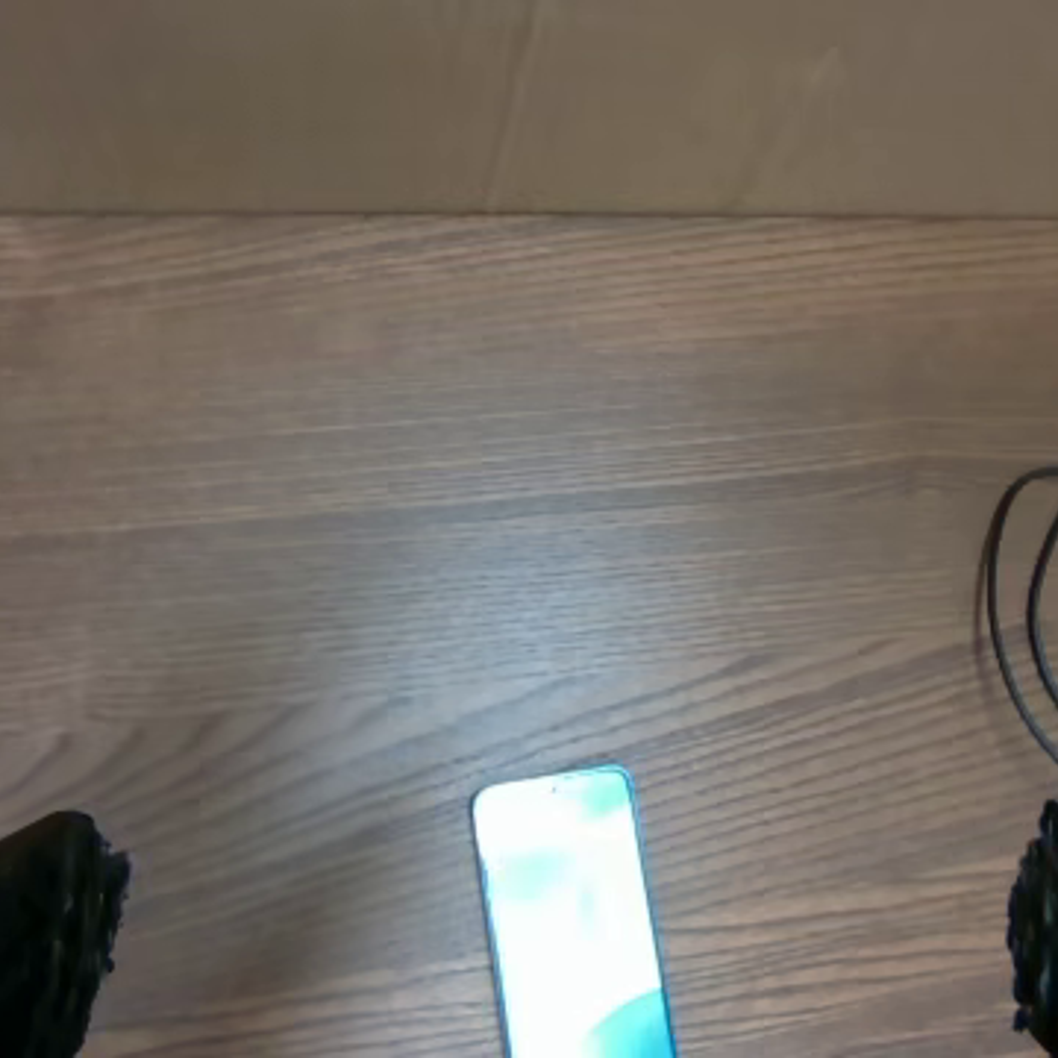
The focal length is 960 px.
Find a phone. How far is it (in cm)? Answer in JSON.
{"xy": [553, 824], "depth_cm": 44.3}
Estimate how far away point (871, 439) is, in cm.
54.5
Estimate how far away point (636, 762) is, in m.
0.467
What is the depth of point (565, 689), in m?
0.469
